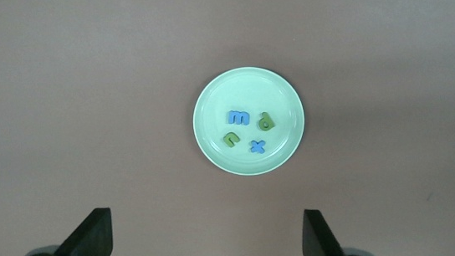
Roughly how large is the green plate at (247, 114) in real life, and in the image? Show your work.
Physical size ≈ 20.1 cm
Edges: (209, 159), (287, 82)
Apparent size = sqrt((287 - 209)^2 + (159 - 82)^2) = 110 px
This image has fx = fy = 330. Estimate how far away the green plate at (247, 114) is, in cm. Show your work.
Distance from the camera = focal length * physical size / apparent size = 330 * 20.1 / 110 = 60.3 cm
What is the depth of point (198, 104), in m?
0.58
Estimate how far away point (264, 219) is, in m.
0.65
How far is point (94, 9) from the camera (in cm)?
58.0
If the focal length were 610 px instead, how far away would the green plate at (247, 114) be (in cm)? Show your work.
Distance from the camera = focal length * physical size / apparent size = 610 * 20.1 / 110 = 111.5 cm
